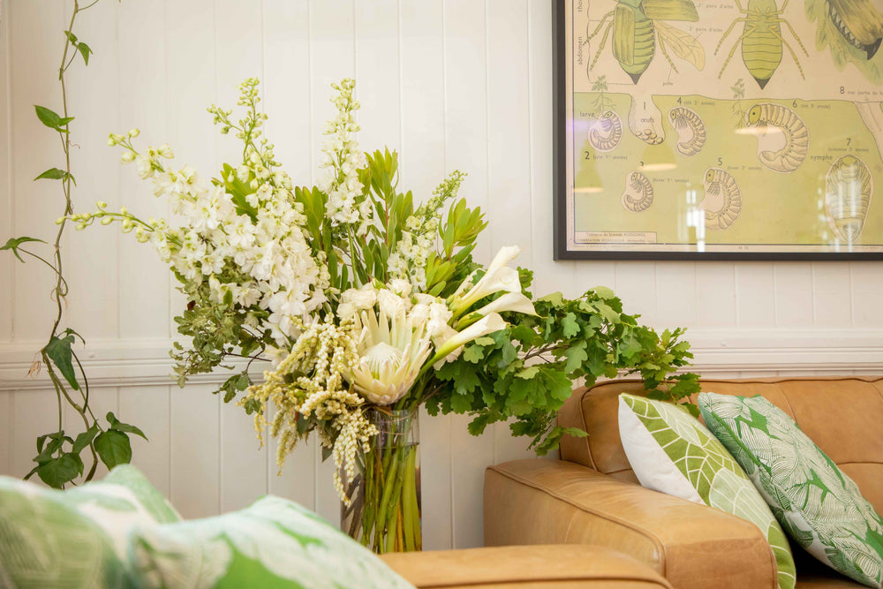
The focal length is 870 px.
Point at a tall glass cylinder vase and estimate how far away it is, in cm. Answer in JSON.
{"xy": [388, 487], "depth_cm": 130.3}
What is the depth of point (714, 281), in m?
1.850
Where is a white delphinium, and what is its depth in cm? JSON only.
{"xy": [343, 164], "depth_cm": 134.0}
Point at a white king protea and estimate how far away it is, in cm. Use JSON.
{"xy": [388, 354], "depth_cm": 124.4}
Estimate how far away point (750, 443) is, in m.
1.354
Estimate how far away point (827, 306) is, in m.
1.891
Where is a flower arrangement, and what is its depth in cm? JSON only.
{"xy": [370, 308], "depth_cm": 129.6}
